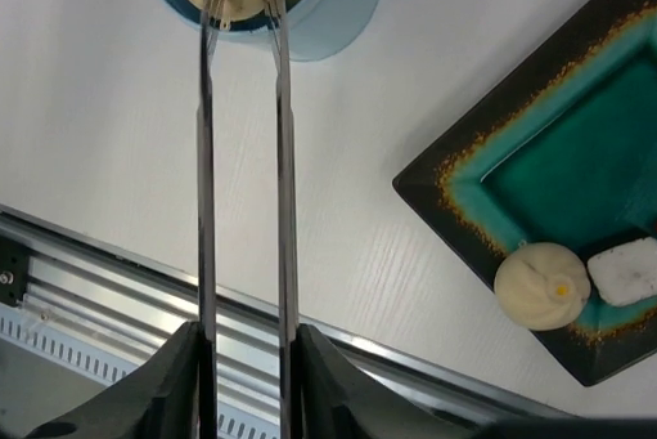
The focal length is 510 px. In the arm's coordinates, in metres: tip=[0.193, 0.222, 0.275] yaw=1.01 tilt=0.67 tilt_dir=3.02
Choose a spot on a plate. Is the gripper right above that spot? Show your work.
Plate: at (553, 158)
Going straight down, the gripper lands at: (364, 203)
Gap right in the image ~ 0.125 m
Gap up in the image ~ 0.036 m
Image right, in the arm's axes = (cos(yaw), sin(yaw)) = (cos(1.01), sin(1.01)) = (0.532, 0.847)
Image up, in the arm's axes = (-sin(yaw), cos(yaw)) = (-0.847, 0.532)
Move = gap right * image right + gap up * image up = 0.125 * (0.532, 0.847) + 0.036 * (-0.847, 0.532) = (0.036, 0.125) m
Goal = tip + move = (0.193, 0.222) + (0.036, 0.125) = (0.229, 0.347) m
Distance to move = sqrt(0.036**2 + 0.125**2) = 0.130 m
Lined up (within 0.02 m)? 0.130 >= 0.02, so no
